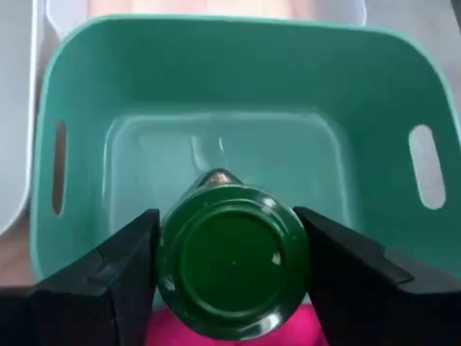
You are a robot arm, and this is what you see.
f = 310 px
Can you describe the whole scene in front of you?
I am looking down at a green plastic bin with rounded corners and a handle slot on each side. In front of it, black gripper fingers hold an object with a round, shiny green top, and something bright pink is visible below it. Parts of other pale containers can be seen around the edges of the view.
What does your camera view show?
A gripper with black fingers is holding an object with a round green top over a green plastic bin that has handle cutouts.
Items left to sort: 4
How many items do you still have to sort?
I have 4 items left to sort.
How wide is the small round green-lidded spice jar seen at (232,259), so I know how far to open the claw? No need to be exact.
~45 millimetres
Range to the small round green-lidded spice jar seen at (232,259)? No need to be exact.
~87 millimetres
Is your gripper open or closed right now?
It is closed around an object with a round green top.
